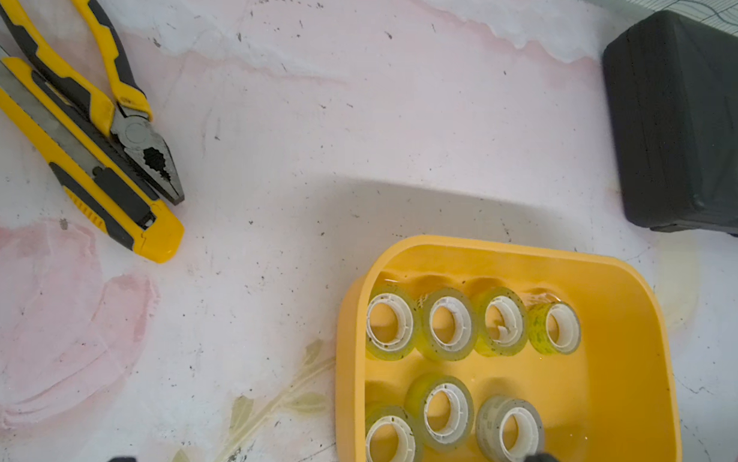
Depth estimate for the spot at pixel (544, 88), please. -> Measured from the camera, the spot at pixel (544, 88) is 419 millimetres away.
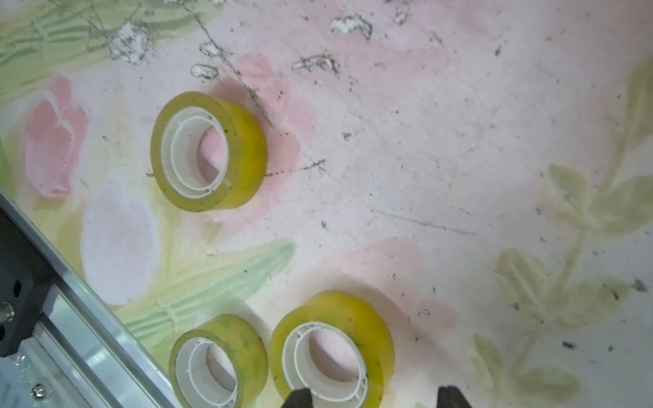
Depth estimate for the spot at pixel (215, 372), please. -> Measured from the camera, the spot at pixel (215, 372) is 162 millimetres away.
